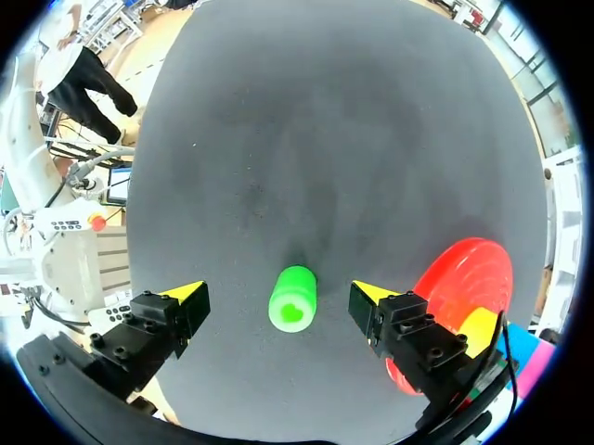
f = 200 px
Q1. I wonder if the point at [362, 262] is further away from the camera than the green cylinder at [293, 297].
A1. Yes.

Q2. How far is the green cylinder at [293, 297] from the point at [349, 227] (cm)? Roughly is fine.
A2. It comes to 7 cm.

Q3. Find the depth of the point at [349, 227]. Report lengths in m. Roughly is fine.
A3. About 0.13 m from the camera.

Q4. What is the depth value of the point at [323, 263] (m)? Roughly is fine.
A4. 0.13 m from the camera.

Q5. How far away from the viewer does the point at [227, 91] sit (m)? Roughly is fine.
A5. Roughly 0.15 m from the viewpoint.

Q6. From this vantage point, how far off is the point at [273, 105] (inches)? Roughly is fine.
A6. Close to 6 in.

